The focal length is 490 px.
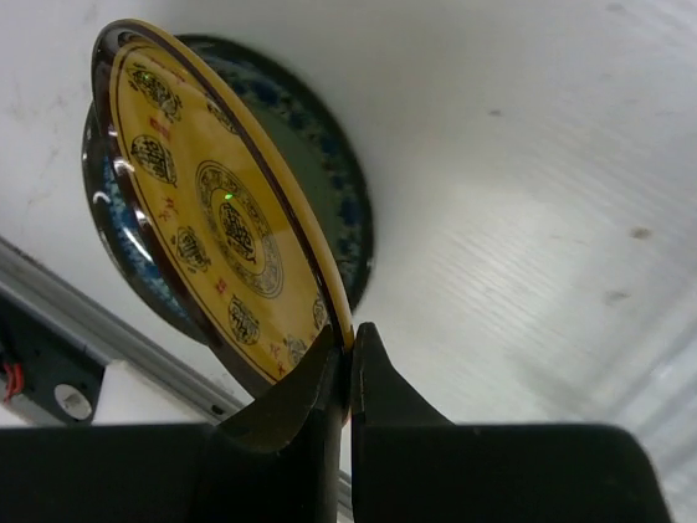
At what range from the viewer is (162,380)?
314 millimetres

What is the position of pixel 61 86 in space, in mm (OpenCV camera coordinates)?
(-139, -85, 242)

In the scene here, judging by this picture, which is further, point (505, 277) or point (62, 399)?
point (62, 399)

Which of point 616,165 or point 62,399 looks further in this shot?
point 62,399

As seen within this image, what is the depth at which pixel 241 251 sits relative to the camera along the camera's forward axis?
19.3 centimetres

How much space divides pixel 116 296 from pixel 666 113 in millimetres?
287

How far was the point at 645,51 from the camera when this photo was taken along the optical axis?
0.502 feet

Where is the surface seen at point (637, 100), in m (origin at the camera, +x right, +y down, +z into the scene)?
(0.096, -0.054, 0.159)

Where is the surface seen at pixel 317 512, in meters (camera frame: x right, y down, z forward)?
(-0.004, 0.032, 0.062)

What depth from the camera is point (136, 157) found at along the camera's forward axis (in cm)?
19.2

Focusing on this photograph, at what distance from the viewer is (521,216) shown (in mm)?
189

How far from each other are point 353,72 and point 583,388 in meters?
0.164

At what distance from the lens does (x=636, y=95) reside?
0.158 metres

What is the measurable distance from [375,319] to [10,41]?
8.68 inches

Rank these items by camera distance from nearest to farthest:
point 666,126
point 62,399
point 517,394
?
point 666,126 < point 517,394 < point 62,399

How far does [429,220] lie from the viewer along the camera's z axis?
203 millimetres

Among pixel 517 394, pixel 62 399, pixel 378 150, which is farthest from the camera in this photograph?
pixel 62 399

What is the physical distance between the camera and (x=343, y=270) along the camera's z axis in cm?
21.3

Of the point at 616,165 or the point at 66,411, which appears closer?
the point at 616,165

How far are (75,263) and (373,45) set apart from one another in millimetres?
220

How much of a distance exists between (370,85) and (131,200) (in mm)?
105

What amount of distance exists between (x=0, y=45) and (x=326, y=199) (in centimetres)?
18.2

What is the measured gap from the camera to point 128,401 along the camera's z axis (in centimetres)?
32.8
